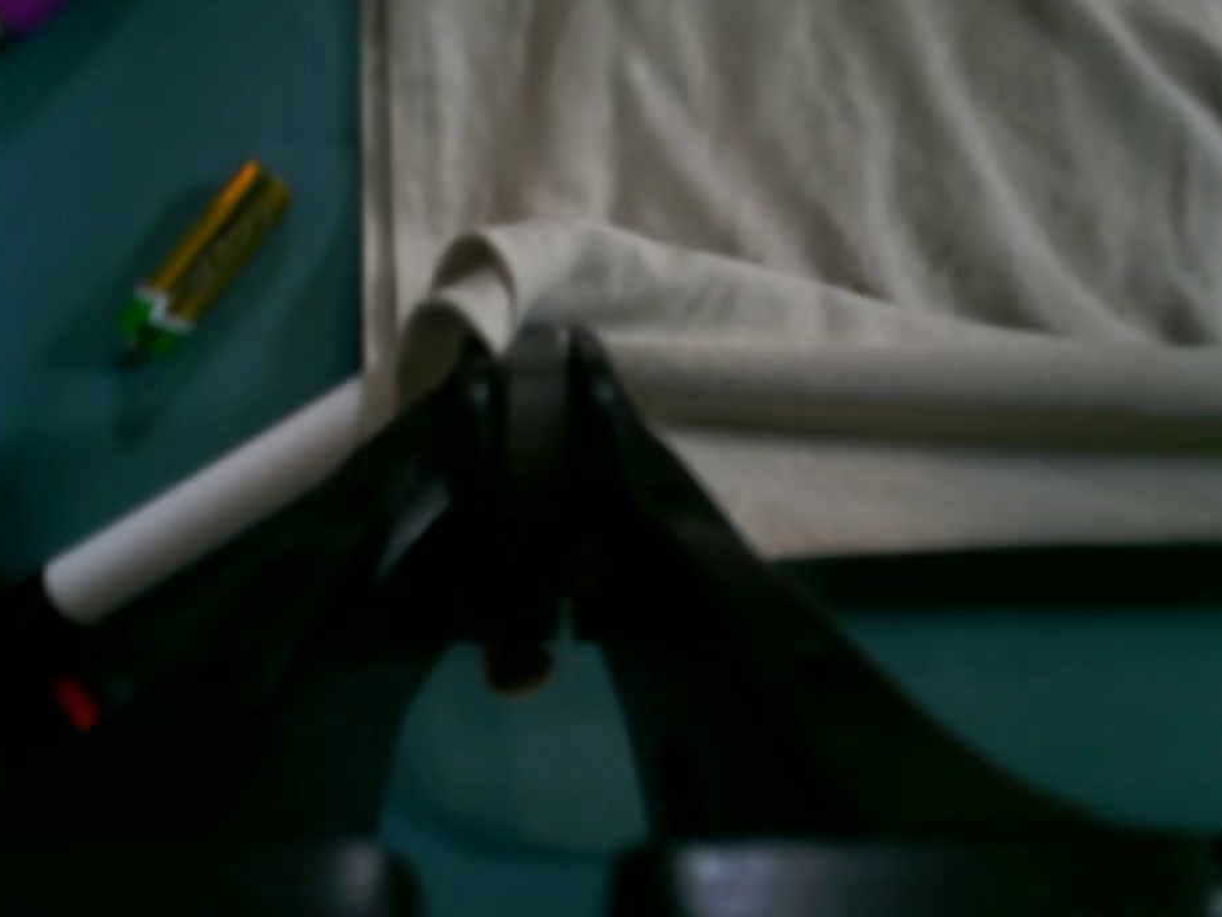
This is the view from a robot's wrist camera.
1. If one sentence says the white stick seen at (196, 517) is not left of centre and another says the white stick seen at (196, 517) is not right of centre, which sentence is correct, the first or the second?
The second
2. To keep a napkin apart from the white stick seen at (196, 517), which side of the photo, left or right, should it be placed on?
Right
